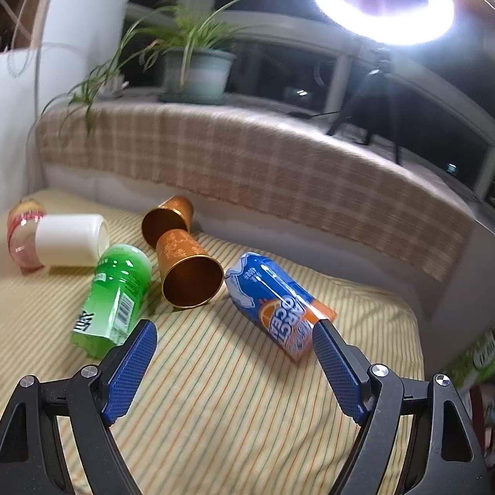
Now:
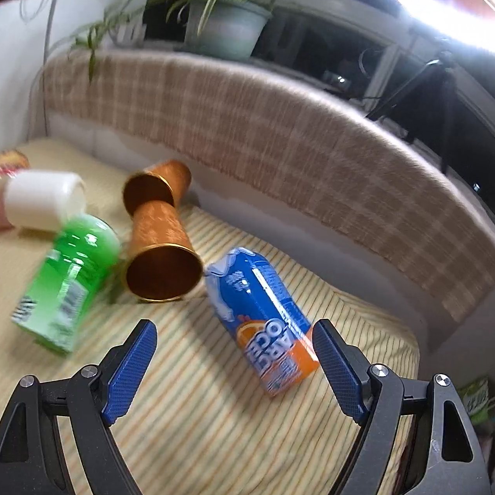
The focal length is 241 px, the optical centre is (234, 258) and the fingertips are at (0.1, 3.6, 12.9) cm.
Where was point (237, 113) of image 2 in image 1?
[225, 150]
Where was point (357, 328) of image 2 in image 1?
[354, 303]
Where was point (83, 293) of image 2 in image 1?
[131, 304]
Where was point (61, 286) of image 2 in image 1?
[114, 299]
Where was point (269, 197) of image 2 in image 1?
[261, 213]
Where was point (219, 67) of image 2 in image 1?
[204, 113]
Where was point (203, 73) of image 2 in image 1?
[192, 120]
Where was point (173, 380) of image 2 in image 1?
[215, 365]
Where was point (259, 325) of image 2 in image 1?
[275, 303]
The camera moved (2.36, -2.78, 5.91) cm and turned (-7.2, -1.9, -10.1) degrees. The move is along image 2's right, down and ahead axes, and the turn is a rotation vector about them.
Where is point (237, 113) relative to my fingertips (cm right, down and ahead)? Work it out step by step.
Match in image 1: (225, 150)
Lens distortion: large, but it has little effect on this depth
With the camera's turn undone = (225, 150) rotated by (7.2, 1.9, 10.1) degrees = (256, 112)
Disparity in x = 256 - 237 = 19 px
Pixels from centre = 256 - 234 = 22 px
Depth = (focal length * move right - pixels from centre * move ahead) / disparity = (241 * 2.36 - 22 * 5.91) / 19 = (568.76 - 130.02) / 19 = 438.74 / 19 = 23.1 cm
Right of the camera ≈ 0.3 cm
Down from the camera ≈ -16.0 cm
From the fingertips = (right, down, depth) - fingertips = (0.3, -16.0, 23.1) - (0.1, 3.6, 12.9) = (0.2, -19.6, 10.2) cm
Is that point where the fingertips would close? no
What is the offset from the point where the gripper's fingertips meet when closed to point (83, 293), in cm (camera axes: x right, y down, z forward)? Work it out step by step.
Match in image 1: (131, 304)
Lens distortion: too large to triangulate
Estimated depth ≈ 16.0 cm
Right of the camera ≈ -11.9 cm
Down from the camera ≈ 2.7 cm
From the fingertips = (right, down, depth) - fingertips = (-11.9, 2.7, 16.0) - (0.1, 3.6, 12.9) = (-12.0, -0.9, 3.1) cm
Is that point where the fingertips would close? no
